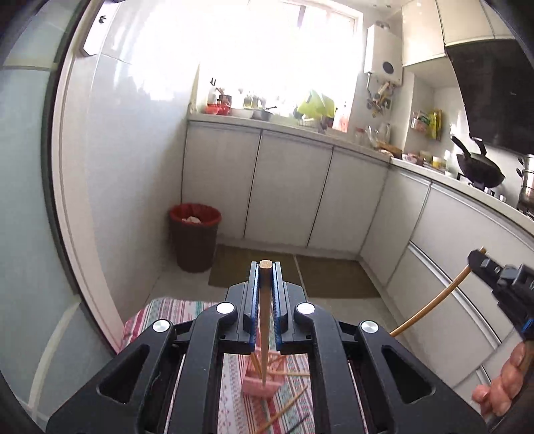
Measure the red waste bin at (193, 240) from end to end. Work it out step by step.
Real span ≈ 36.8 cm
Edge pixels: (195, 203), (195, 272)
Span in pixels = 272 − 203 = 69 px
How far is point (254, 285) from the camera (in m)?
0.098
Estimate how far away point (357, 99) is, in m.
1.394
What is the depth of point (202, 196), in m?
1.123
